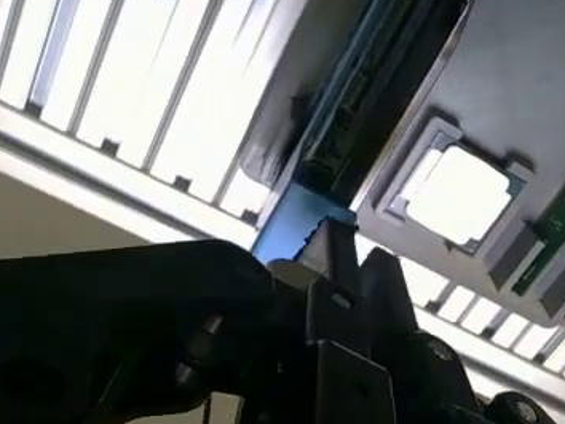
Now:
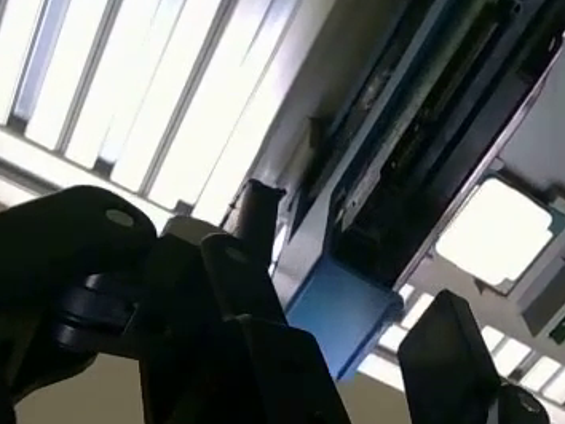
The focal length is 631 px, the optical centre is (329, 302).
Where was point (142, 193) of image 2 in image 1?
[145, 169]
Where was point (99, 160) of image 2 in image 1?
[106, 140]
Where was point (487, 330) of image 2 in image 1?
[458, 290]
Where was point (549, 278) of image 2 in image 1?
[512, 238]
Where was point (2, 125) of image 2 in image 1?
[20, 109]
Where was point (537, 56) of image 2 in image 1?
[449, 14]
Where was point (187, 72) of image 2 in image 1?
[183, 58]
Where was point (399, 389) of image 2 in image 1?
hidden
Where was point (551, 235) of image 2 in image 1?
[509, 197]
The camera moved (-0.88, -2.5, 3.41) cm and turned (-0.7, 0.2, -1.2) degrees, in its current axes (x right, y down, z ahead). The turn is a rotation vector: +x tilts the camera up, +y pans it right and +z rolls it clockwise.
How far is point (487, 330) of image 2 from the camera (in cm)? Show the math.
In image 1: (458, 290)
Lens distortion: small
Without the rotation = (458, 290) rotated by (0.7, -0.2, 1.2) degrees = (456, 285)
Disparity in y = 285 - 330 = -45 px
Pixels from centre = 285 - 302 = -17 px
Depth = (focal length * move down - pixels from centre * move ahead) / disparity = (631 * (-2.5) - (-17) * 3.41) / (-45) = (-1577.5 - (-57.97)) / (-45) = -1519.53 / (-45) = 33.8 cm
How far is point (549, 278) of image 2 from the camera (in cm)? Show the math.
In image 1: (512, 238)
Lens distortion: small
Without the rotation = (512, 238) rotated by (0.7, -0.2, 1.2) degrees = (511, 234)
Disparity in y = 234 - 278 = -44 px
Pixels from centre = 234 - 302 = -68 px
Depth = (focal length * move down - pixels from centre * move ahead) / disparity = (631 * (-2.5) - (-68) * 3.41) / (-44) = (-1577.5 - (-231.88)) / (-44) = -1345.62 / (-44) = 30.6 cm
